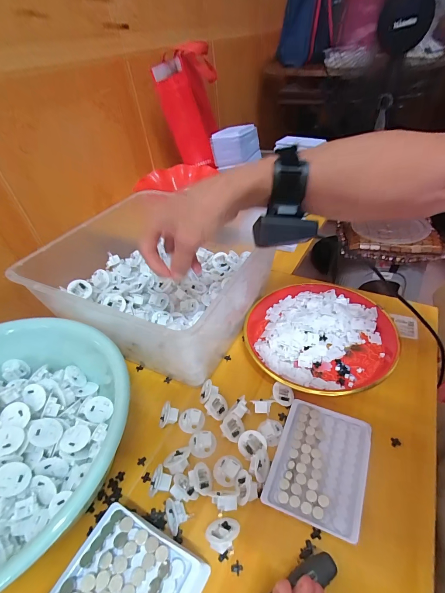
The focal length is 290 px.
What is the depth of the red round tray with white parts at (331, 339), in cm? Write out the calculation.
Edge pixels: (244, 339), (399, 339)
True size ≈ 24.4 cm
Size in the image = 399 − 244 = 155 px
Distance = focal length × true size / size in the image = 290 × 24.4 / 155 = 45.7 cm
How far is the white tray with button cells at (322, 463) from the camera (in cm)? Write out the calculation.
Edge pixels: (343, 414), (306, 523)
True size ≈ 12.8 cm
Size in the image = √((343 − 306)² + (523 − 414)²) = 115 px
Distance = focal length × true size / size in the image = 290 × 12.8 / 115 = 32.3 cm
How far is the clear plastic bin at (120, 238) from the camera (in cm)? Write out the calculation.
Edge pixels: (17, 262), (209, 378)
True size ≈ 36.0 cm
Size in the image = √((209 − 17)² + (378 − 262)²) = 224 px
Distance = focal length × true size / size in the image = 290 × 36.0 / 224 = 46.6 cm
